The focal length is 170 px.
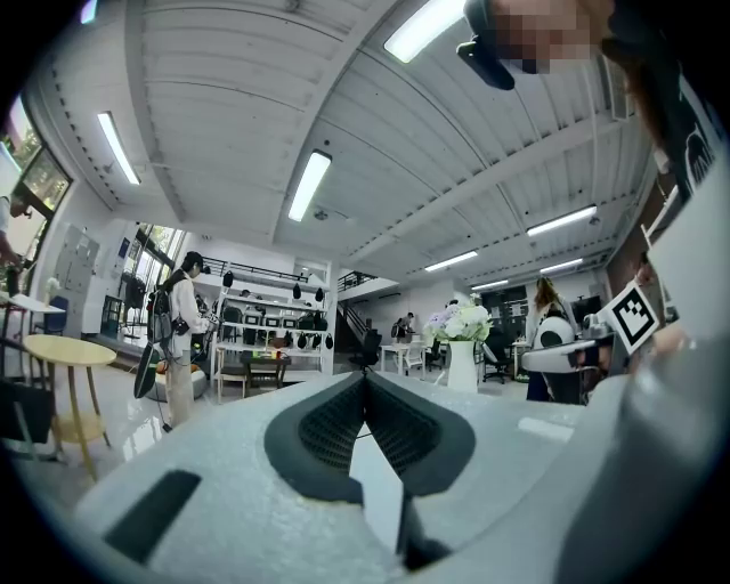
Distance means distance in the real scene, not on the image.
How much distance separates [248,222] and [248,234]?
34.3 cm

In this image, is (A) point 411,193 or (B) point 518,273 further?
(B) point 518,273

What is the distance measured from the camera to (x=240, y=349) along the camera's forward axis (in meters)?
2.110

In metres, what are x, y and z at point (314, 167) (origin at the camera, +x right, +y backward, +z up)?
(-0.499, -1.424, 1.168)

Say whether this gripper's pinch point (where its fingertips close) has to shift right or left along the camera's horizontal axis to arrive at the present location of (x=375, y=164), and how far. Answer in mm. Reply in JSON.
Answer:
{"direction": "right", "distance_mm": 107}

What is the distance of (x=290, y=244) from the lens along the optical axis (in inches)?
137.94

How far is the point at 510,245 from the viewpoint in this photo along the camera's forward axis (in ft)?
10.593

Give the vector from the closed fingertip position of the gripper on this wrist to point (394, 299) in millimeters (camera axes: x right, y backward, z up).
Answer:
(897, -5407, -312)

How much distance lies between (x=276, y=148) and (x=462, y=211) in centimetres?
275.5

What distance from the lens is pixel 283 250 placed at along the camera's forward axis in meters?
3.418

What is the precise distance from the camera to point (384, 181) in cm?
204.9

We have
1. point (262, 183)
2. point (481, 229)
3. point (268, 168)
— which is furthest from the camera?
point (481, 229)

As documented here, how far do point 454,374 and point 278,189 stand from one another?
2492mm

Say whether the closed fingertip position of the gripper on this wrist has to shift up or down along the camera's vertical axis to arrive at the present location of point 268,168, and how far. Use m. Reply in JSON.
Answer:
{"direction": "up", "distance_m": 1.534}

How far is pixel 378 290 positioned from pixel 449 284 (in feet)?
7.228

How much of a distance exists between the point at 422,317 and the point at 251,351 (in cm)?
436.4

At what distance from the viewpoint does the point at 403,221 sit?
2.814 m

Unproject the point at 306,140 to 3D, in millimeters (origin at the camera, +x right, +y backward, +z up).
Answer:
(-640, -1456, 1578)

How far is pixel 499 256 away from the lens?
147.59 inches

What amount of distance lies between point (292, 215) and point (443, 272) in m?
4.405

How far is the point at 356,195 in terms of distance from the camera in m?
2.307

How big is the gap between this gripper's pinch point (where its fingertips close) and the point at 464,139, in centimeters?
227.7

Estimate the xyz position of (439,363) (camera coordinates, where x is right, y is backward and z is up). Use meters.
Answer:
(2.192, -4.673, -2.246)

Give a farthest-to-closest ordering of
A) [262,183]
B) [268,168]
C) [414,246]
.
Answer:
1. [414,246]
2. [262,183]
3. [268,168]

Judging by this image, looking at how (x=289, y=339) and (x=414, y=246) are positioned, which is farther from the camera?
(x=414, y=246)

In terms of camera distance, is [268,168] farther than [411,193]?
No

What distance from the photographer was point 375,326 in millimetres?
5490
